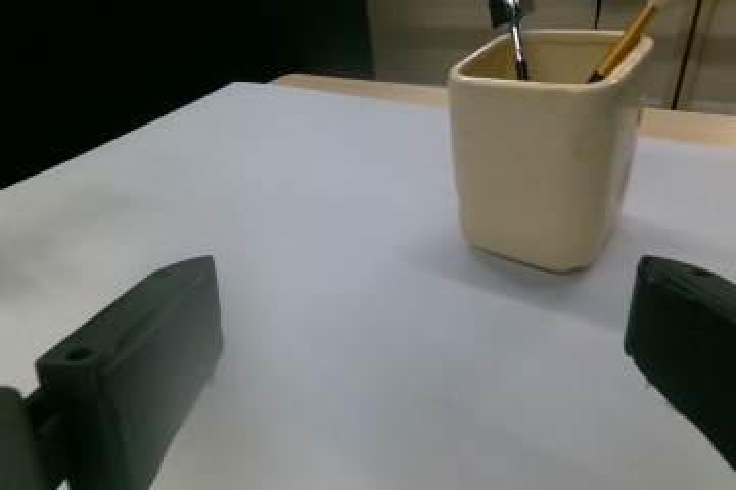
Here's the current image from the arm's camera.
> Swinging the camera right or left would put the cup farther from the centre of view. Which is it?
Left
> For someone behind the camera facing the same way, is the cup on their right-hand side?
Yes
